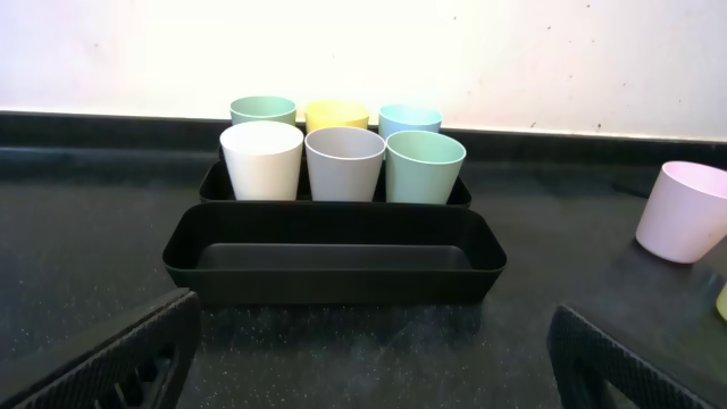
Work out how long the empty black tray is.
I'd guess 266 mm.
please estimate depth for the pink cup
Roughly 354 mm.
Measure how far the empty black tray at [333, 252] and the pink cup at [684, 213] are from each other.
My estimate is 342 mm.
